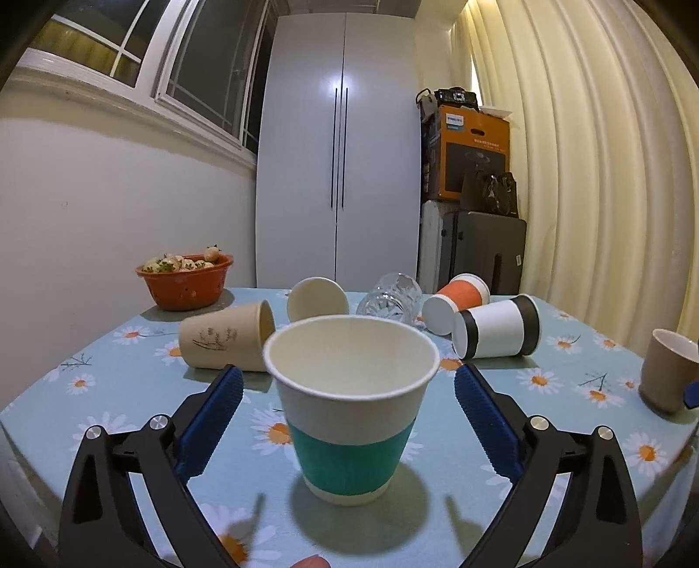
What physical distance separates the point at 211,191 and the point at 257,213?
0.518m

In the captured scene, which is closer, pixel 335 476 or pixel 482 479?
pixel 335 476

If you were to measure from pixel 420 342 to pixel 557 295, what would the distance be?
3.713ft

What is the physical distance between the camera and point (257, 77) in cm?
126.8

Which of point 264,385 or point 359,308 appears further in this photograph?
point 359,308

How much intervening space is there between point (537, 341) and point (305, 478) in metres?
0.265

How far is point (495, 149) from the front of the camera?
3.839ft

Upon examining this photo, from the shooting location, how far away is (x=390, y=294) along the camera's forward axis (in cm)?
31.3

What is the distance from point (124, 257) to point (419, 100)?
1686mm

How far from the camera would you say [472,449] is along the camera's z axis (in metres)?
0.151

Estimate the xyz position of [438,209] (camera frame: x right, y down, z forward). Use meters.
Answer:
(0.478, -0.450, 1.372)

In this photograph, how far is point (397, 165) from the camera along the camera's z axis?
148.0 cm

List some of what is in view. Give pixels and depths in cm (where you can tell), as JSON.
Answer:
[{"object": "daisy tablecloth", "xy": [131, 393], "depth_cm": 17.4}, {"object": "orange bowl", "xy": [186, 284], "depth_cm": 35.7}, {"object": "tipped glass", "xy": [389, 299]}, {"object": "green band", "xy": [351, 466]}]

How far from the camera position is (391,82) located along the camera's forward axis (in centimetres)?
132.4

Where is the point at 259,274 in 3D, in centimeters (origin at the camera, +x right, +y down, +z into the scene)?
(-57.6, -11.6, 164.3)

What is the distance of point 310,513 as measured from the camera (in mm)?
107

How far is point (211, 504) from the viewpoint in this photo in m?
0.100

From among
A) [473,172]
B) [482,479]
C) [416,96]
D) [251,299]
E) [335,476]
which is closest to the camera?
[335,476]
